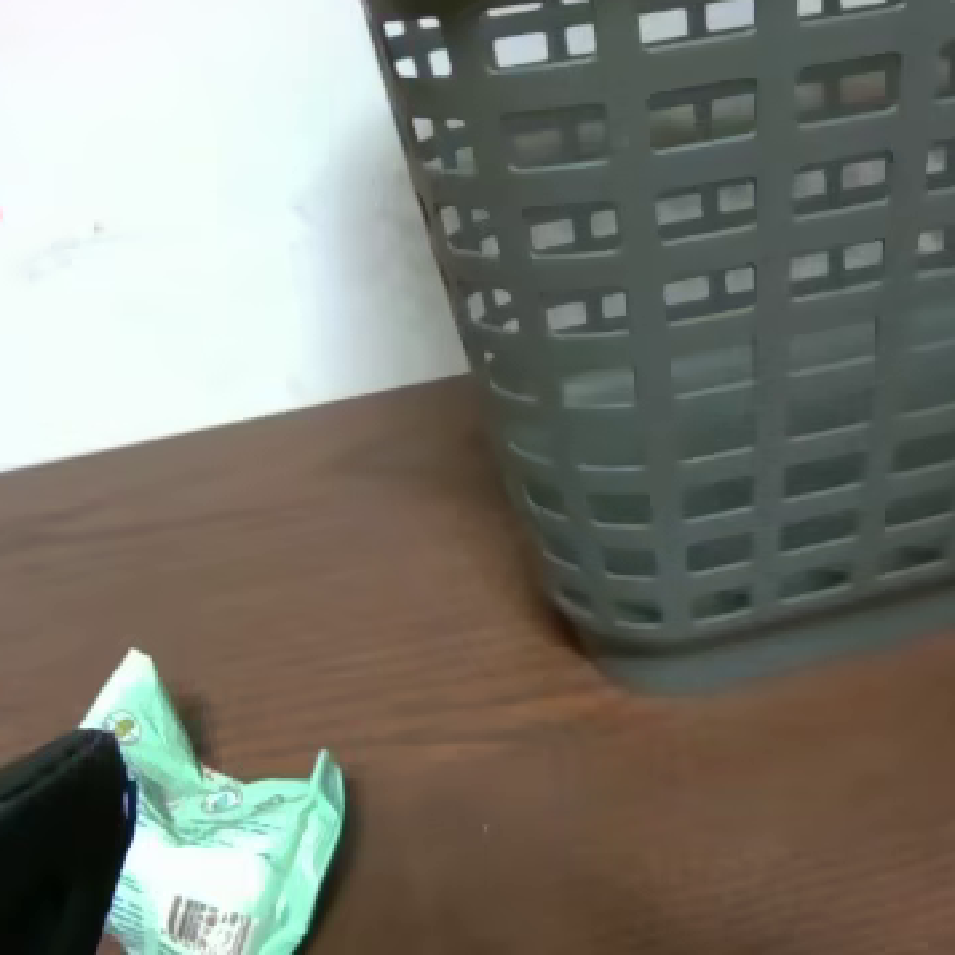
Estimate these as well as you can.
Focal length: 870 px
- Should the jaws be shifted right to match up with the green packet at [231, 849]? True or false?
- false
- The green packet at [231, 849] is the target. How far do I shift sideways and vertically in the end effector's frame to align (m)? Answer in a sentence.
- In the tool frame, pointing the fingers straight at the green packet at [231, 849] calls for a shift of 0.096 m to the left and 0.143 m down.
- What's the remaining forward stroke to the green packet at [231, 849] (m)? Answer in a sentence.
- Along the gripper's pointing direction, the green packet at [231, 849] lies ahead of the fingertips by 0.113 m.
